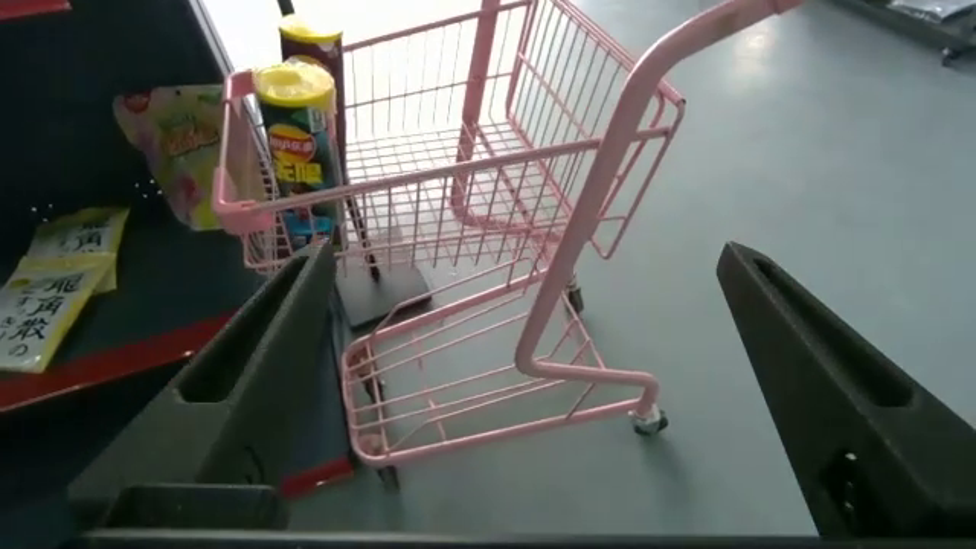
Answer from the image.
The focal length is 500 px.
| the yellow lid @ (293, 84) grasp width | 6.7 cm |
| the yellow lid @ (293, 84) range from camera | 43.8 cm |
